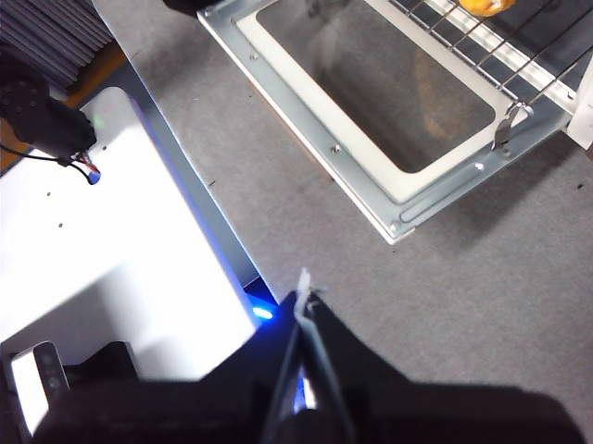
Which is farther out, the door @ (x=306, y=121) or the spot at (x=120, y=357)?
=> spot at (x=120, y=357)
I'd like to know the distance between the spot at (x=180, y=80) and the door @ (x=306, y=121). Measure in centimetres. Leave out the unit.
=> 23.5
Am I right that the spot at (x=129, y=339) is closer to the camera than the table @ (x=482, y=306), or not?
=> no
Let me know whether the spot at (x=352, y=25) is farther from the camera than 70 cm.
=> no
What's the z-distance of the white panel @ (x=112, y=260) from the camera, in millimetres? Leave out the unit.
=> 458
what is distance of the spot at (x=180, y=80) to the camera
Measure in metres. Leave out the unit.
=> 0.490
